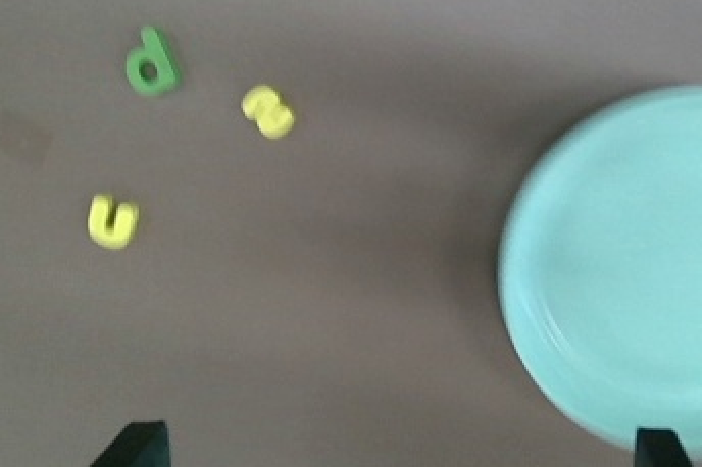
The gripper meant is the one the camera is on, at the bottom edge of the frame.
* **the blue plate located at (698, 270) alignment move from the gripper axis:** right: 14 centimetres and down: 3 centimetres
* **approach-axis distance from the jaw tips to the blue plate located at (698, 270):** 25 centimetres
